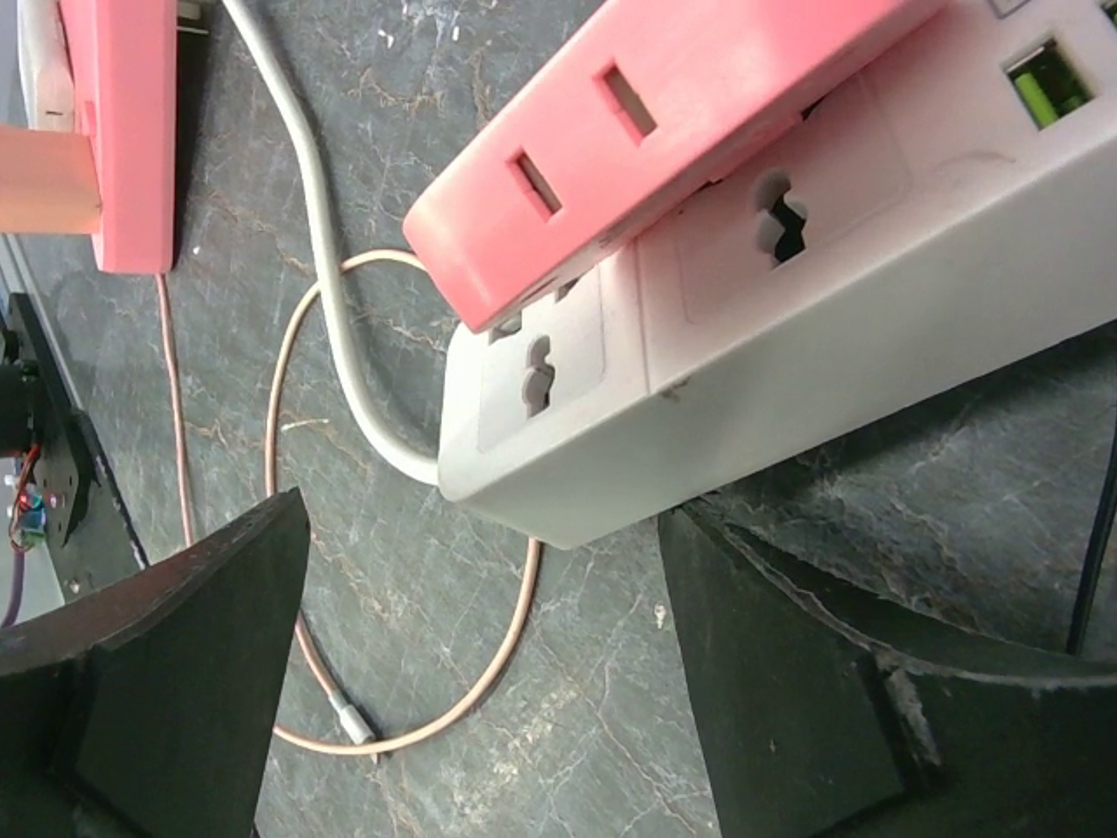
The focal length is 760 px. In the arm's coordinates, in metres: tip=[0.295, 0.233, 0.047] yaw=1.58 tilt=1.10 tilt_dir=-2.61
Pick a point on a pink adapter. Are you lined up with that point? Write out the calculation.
Pink adapter: at (644, 123)
Going straight down, the gripper lands at: (482, 506)
Error right in the picture ~ 0.058 m
Error up in the picture ~ 0.050 m
Picture right, in the arm's axes = (cos(yaw), sin(yaw)) = (cos(1.58), sin(1.58)) = (-0.009, 1.000)
Picture up, in the arm's axes = (-sin(yaw), cos(yaw)) = (-1.000, -0.009)
Move = error right * picture right + error up * picture up = 0.058 * (-0.009, 1.000) + 0.050 * (-1.000, -0.009) = (-0.051, 0.058) m
Target = tip + move = (0.295, 0.233) + (-0.051, 0.058) = (0.244, 0.291) m
Length of the move = sqrt((-0.051)**2 + 0.058**2) = 0.077 m
Lined up (within 0.02 m)? 0.077 >= 0.02, so no
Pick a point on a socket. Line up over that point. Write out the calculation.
Socket: at (130, 123)
Going straight down, the gripper lands at: (482, 506)
Error right in the picture ~ -0.212 m
Error up in the picture ~ 0.136 m
Picture right, in the arm's axes = (cos(yaw), sin(yaw)) = (cos(1.58), sin(1.58)) = (-0.009, 1.000)
Picture up, in the arm's axes = (-sin(yaw), cos(yaw)) = (-1.000, -0.009)
Move = error right * picture right + error up * picture up = -0.212 * (-0.009, 1.000) + 0.136 * (-1.000, -0.009) = (-0.134, -0.213) m
Target = tip + move = (0.295, 0.233) + (-0.134, -0.213) = (0.161, 0.020) m
Length of the move = sqrt((-0.134)**2 + (-0.213)**2) = 0.252 m
Lined up before moving (within 0.02 m)? 0.252 >= 0.02, so no
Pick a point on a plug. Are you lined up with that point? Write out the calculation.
Plug: at (34, 177)
Going straight down, the gripper lands at: (482, 506)
Error right in the picture ~ -0.248 m
Error up in the picture ~ 0.116 m
Picture right, in the arm's axes = (cos(yaw), sin(yaw)) = (cos(1.58), sin(1.58)) = (-0.009, 1.000)
Picture up, in the arm's axes = (-sin(yaw), cos(yaw)) = (-1.000, -0.009)
Move = error right * picture right + error up * picture up = -0.248 * (-0.009, 1.000) + 0.116 * (-1.000, -0.009) = (-0.114, -0.249) m
Target = tip + move = (0.295, 0.233) + (-0.114, -0.249) = (0.181, -0.016) m
Length of the move = sqrt((-0.114)**2 + (-0.249)**2) = 0.274 m
Lined up (within 0.02 m)? 0.274 >= 0.02, so no
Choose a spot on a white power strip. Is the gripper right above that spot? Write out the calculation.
White power strip: at (803, 262)
Going straight down, the gripper lands at: (482, 506)
Error right in the picture ~ 0.066 m
Error up in the picture ~ 0.037 m
Picture right, in the arm's axes = (cos(yaw), sin(yaw)) = (cos(1.58), sin(1.58)) = (-0.009, 1.000)
Picture up, in the arm's axes = (-sin(yaw), cos(yaw)) = (-1.000, -0.009)
Move = error right * picture right + error up * picture up = 0.066 * (-0.009, 1.000) + 0.037 * (-1.000, -0.009) = (-0.038, 0.066) m
Target = tip + move = (0.295, 0.233) + (-0.038, 0.066) = (0.257, 0.299) m
Length of the move = sqrt((-0.038)**2 + 0.066**2) = 0.076 m
Lined up (within 0.02 m)? 0.076 >= 0.02, so no
